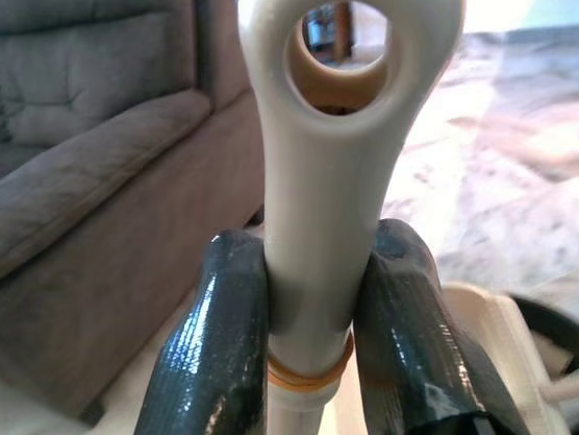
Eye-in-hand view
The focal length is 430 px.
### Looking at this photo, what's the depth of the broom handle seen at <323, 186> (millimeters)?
65 millimeters

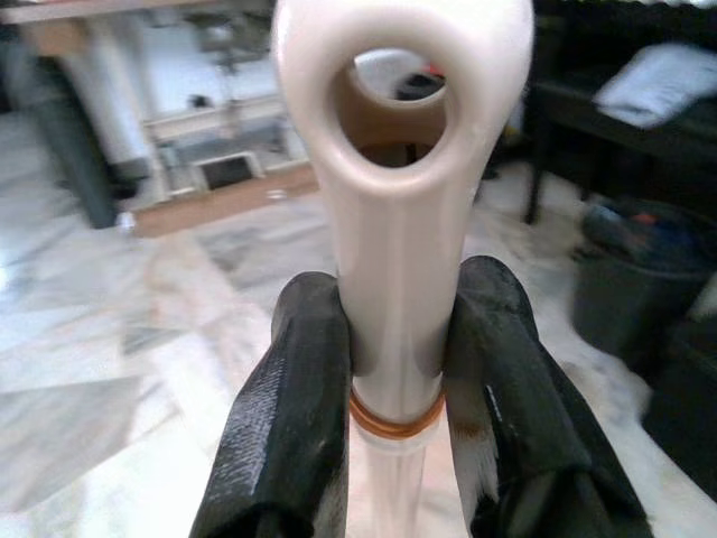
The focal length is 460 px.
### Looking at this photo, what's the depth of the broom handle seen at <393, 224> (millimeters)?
63 millimeters

